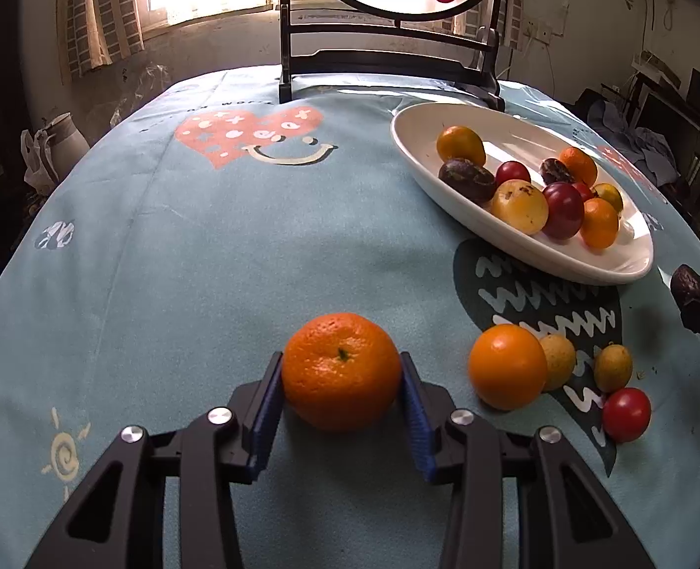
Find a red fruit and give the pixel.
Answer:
(626, 414)

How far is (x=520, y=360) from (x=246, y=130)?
29.3 centimetres

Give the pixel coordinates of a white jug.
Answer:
[63,135]

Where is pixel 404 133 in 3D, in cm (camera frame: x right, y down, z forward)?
(4.6, -12.5, 22.9)

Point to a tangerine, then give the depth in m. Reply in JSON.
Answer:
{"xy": [341, 371], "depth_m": 0.094}

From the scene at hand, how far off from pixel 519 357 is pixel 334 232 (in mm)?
121

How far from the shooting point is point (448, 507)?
0.09 m

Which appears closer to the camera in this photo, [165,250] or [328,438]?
[328,438]

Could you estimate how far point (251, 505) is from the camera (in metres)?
0.09

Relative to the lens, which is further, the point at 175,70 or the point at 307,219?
the point at 175,70

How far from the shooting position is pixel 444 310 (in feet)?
0.50

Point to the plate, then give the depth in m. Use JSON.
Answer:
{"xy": [529, 254], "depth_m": 0.143}

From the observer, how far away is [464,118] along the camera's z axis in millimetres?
283

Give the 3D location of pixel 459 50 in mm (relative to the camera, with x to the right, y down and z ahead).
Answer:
(425, -878, 845)

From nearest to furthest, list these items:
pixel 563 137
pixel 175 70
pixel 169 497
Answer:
pixel 169 497, pixel 563 137, pixel 175 70

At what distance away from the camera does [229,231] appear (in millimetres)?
171

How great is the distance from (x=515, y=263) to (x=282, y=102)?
0.35 meters

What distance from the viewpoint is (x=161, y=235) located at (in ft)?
0.54

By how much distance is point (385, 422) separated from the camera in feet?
0.37

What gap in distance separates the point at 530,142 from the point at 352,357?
340 millimetres

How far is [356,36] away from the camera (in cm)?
78.8
